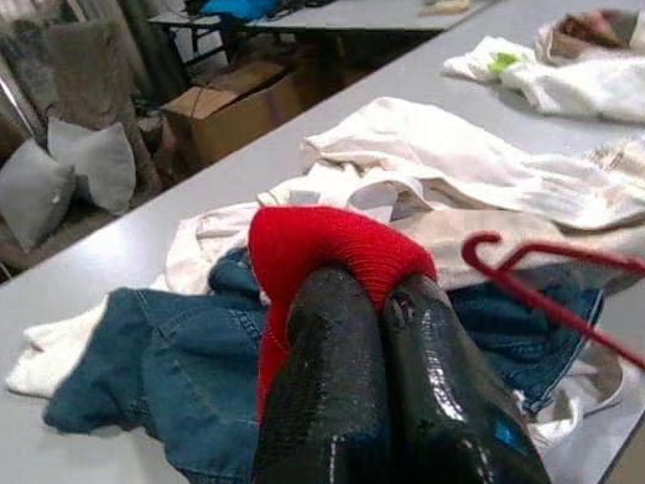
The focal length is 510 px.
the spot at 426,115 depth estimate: 20.0 inches
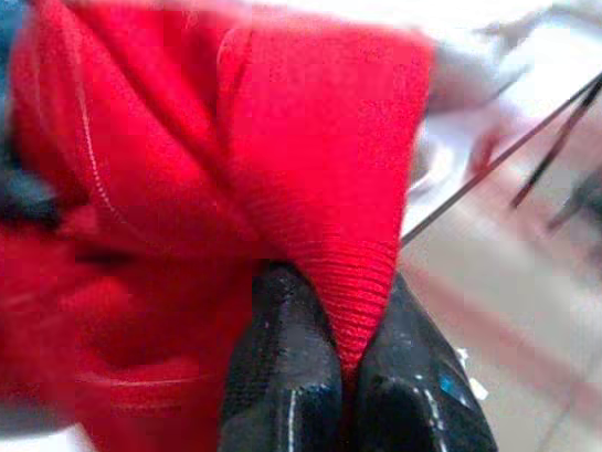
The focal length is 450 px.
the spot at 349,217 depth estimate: 2.7 inches
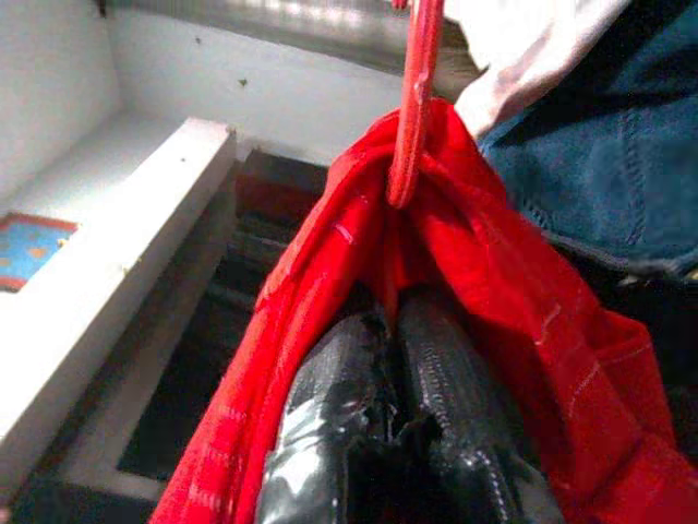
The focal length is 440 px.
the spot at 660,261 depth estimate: 7.4 inches
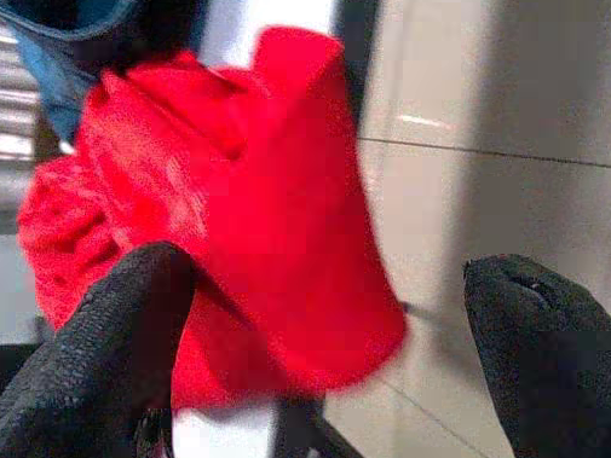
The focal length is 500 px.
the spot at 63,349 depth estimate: 2.4 inches
